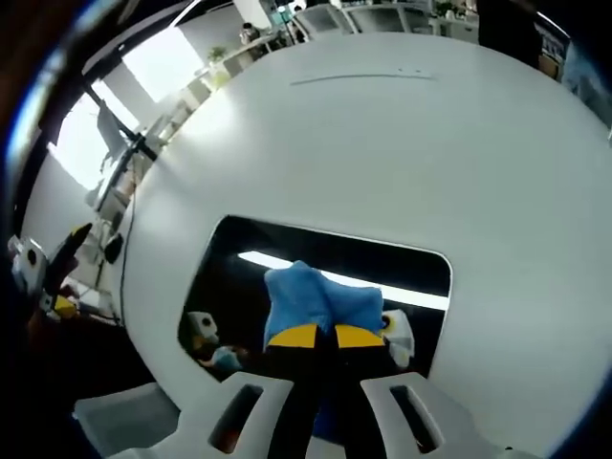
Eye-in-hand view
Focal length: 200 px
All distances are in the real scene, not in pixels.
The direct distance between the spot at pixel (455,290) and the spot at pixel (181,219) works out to 13 inches.
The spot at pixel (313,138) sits 9 inches from the camera.
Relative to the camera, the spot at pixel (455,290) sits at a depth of 5 inches.
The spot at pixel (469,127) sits 7 inches from the camera.
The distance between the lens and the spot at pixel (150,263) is 10 inches.
